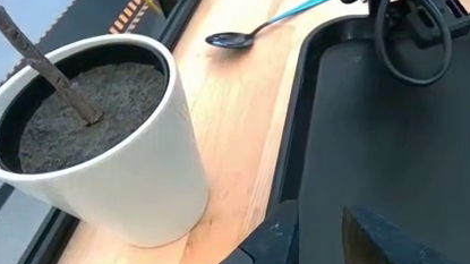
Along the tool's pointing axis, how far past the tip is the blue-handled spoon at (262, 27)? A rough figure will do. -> Approx. 42 cm.
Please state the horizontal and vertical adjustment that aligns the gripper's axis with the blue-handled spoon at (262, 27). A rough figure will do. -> The alignment correction needed for the blue-handled spoon at (262, 27) in the end effector's frame is 4 cm left and 5 cm up.
